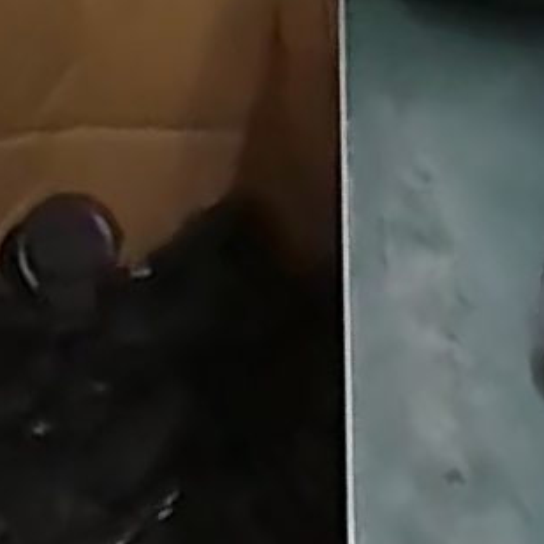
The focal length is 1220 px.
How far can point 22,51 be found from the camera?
3.092 ft

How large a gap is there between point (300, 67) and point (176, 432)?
319 mm

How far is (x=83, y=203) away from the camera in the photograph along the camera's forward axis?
1074 mm

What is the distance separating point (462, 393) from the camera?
45.5cm

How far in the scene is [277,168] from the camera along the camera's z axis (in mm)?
1046

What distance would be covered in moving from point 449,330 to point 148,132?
1.973ft

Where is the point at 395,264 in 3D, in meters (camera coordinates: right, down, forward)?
(0.050, -0.003, 0.495)

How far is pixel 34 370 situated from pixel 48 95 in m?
0.22

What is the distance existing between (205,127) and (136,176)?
76 mm

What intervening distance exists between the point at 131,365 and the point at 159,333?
0.03 m

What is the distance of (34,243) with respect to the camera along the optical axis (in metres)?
1.09

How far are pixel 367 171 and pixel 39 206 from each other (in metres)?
0.59

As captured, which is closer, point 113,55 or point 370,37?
point 370,37

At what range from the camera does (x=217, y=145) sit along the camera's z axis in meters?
1.04

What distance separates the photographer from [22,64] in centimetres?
95.3

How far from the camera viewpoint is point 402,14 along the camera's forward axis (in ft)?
2.06

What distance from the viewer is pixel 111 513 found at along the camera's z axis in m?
1.05

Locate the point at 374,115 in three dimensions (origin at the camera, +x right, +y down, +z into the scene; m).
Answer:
(0.047, -0.072, 0.560)

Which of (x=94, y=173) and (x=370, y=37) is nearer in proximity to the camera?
(x=370, y=37)

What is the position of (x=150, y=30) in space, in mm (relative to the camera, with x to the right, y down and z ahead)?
(-95, -188, 951)
